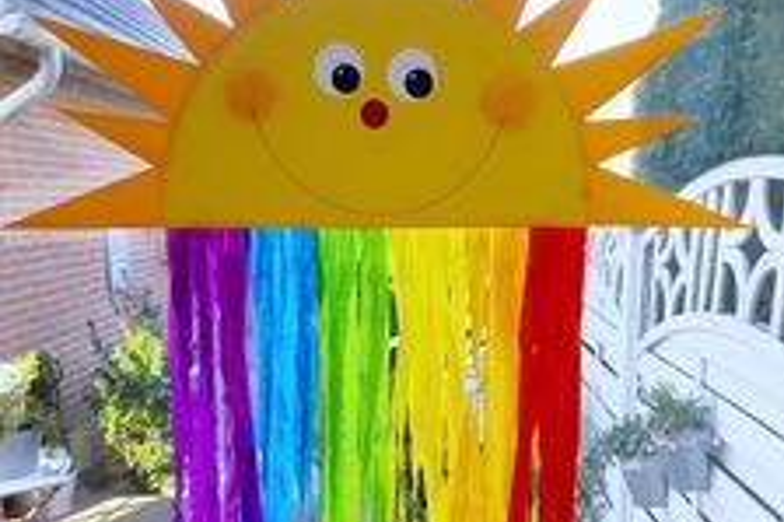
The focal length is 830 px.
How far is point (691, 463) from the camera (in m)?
1.609
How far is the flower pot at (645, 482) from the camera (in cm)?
169.4
